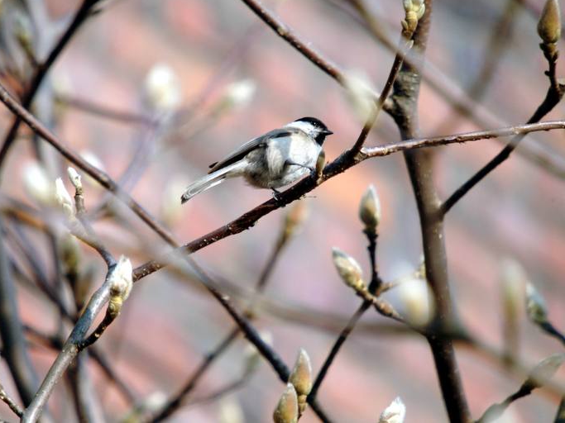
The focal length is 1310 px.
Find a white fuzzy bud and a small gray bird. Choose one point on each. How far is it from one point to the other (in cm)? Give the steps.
White fuzzy bud: pixel (163, 88), depth ≈ 102.0 cm
Small gray bird: pixel (269, 159), depth ≈ 98.0 cm
Difference in the image plane ≈ 9.9 cm
Depth difference = 102.0 − 98.0 = 4.0 cm
Straight-line distance = √(difference in the image plane² + depth difference²) = √(9.9² + 4.0²) = 10.7 cm
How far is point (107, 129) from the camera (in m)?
1.223
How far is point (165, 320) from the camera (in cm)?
118.5
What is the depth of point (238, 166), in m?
0.978
